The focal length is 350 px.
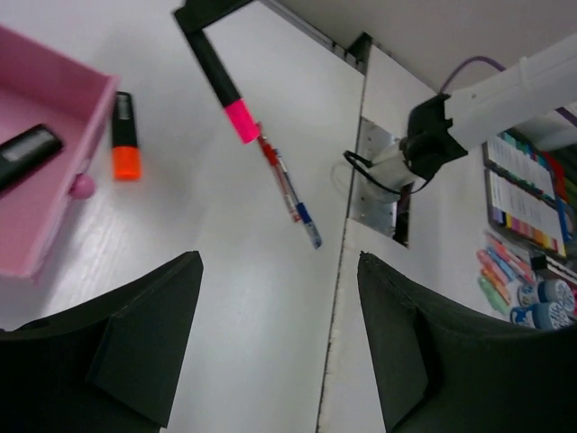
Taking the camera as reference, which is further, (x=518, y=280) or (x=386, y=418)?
(x=518, y=280)

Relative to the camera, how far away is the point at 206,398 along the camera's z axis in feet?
1.167

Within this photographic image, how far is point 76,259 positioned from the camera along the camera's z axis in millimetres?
334

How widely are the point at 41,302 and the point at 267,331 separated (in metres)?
0.226

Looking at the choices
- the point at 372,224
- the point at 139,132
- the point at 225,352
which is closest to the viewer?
the point at 225,352

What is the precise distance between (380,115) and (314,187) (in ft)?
0.762

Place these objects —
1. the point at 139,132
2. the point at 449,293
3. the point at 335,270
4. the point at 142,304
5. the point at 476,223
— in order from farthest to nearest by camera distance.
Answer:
the point at 476,223 → the point at 449,293 → the point at 335,270 → the point at 139,132 → the point at 142,304

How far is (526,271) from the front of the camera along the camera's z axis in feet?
2.446

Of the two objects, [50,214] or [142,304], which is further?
[50,214]

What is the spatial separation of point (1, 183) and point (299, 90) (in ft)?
1.413

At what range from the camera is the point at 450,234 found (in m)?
0.651

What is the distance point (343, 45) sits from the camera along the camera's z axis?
2.423ft

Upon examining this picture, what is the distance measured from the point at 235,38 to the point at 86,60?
22.0 cm

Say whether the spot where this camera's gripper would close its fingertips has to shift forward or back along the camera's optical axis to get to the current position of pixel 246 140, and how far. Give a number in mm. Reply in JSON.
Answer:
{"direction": "forward", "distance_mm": 134}

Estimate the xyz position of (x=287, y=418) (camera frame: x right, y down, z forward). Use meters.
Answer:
(-0.005, 0.225, 0.392)

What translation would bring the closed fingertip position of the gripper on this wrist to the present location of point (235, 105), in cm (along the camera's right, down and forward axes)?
(-3.6, -10.3, 12.1)

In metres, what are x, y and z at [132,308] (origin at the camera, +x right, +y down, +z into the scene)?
(-0.040, 0.023, 0.089)

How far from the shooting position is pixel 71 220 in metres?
0.342

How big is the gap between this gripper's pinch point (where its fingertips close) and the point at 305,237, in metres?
0.335

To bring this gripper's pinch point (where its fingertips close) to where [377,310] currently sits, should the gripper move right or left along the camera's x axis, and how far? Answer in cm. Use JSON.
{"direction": "right", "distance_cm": 3.5}

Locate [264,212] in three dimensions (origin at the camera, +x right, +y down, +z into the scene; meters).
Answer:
(-0.036, -0.006, 0.462)

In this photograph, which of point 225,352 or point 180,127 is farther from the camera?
point 180,127

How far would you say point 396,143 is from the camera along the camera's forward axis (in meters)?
0.531

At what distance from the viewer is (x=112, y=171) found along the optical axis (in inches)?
14.84

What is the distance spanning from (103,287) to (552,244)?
0.915 meters

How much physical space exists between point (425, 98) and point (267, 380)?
643 millimetres

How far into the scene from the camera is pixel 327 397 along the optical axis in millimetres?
421
